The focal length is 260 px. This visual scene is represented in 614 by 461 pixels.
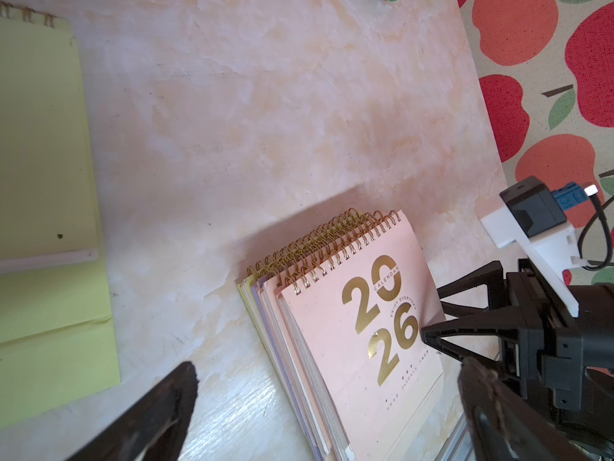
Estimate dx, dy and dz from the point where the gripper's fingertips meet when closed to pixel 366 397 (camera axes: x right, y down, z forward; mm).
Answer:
(39, 71, 100)

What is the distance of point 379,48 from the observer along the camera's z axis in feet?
1.128

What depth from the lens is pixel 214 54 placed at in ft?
0.738

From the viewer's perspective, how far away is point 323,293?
0.615 ft

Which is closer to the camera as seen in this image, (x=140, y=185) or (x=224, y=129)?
(x=140, y=185)

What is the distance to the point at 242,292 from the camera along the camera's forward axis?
0.209 metres

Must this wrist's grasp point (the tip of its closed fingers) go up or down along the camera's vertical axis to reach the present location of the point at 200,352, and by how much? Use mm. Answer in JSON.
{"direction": "down", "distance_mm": 35}

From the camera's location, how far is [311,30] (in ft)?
0.930

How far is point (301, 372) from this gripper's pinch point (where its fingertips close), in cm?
10.0

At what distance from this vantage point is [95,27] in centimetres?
18.5

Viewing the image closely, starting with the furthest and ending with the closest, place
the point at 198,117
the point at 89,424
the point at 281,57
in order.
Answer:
the point at 281,57, the point at 198,117, the point at 89,424

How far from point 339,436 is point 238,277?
0.132 meters

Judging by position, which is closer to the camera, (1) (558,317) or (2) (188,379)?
(2) (188,379)

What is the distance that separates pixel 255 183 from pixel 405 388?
8.43 inches

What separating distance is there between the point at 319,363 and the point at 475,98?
0.550 m

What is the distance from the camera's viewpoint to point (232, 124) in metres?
0.227

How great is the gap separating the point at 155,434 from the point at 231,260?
0.461 feet

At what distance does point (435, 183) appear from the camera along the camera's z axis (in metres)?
0.379

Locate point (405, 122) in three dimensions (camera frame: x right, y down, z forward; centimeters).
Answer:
(14.0, -14.4, 35.5)

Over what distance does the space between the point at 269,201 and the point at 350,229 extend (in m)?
0.080

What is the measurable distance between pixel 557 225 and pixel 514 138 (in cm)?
50.0

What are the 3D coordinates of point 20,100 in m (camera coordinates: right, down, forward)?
(-0.162, -0.069, 0.155)

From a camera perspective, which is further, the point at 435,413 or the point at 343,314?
the point at 435,413

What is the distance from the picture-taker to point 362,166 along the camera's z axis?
0.302 metres

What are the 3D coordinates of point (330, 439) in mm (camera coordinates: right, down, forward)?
(18, 144, 191)

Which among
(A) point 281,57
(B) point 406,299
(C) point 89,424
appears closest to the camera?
(C) point 89,424

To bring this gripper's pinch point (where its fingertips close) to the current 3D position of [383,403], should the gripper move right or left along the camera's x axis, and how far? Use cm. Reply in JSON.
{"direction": "right", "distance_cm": 5.5}
